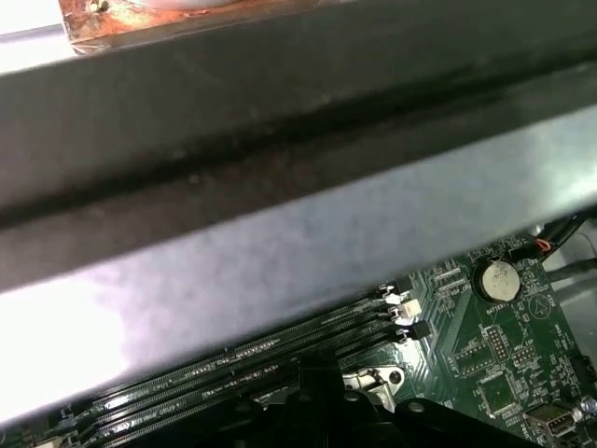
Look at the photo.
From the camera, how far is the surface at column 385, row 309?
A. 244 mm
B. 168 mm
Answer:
B
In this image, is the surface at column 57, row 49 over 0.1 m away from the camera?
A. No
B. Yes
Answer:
B
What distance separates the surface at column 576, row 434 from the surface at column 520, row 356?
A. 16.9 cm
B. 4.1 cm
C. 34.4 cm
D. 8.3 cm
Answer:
B
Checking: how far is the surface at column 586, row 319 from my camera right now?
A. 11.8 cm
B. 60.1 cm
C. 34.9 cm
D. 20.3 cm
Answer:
D
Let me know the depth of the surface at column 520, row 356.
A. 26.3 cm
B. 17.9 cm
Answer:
B
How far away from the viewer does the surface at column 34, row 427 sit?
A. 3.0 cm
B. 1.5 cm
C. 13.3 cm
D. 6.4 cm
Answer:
C
